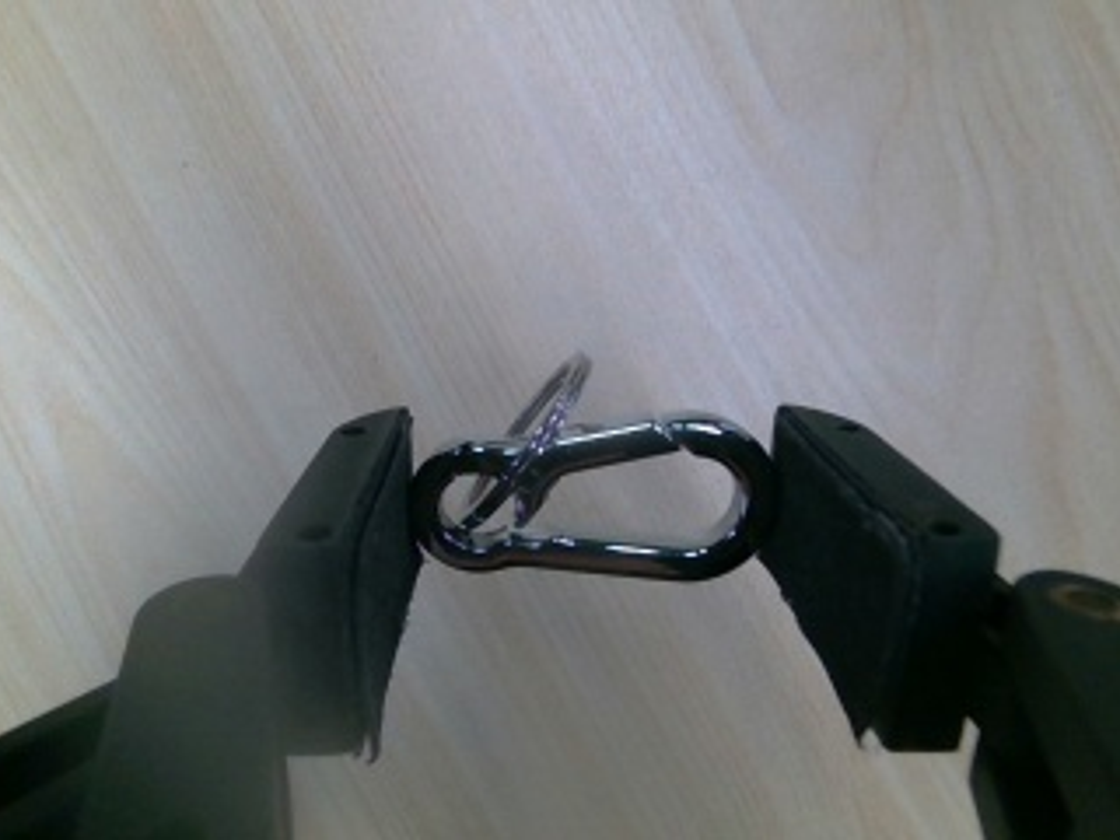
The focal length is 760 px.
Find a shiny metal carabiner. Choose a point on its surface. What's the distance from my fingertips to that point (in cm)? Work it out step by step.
Where the fingertips would meet: at (584, 463), depth ≈ 11.2 cm
Shiny metal carabiner: at (477, 551), depth ≈ 9.7 cm
Forward = object depth - fingertip depth = 9.7 - 11.2 = -1.5 cm
Right of the fingertips ≈ -1.5 cm
Down from the fingertips ≈ 1.0 cm
Total distance = sqrt(forward^2 + right^2 + down^2) = sqrt((-1.5)^2 + (-1.5)^2 + 1.0^2) = 2.3 cm
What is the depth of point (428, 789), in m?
0.17
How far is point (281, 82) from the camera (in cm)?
15.1
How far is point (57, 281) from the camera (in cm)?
15.6
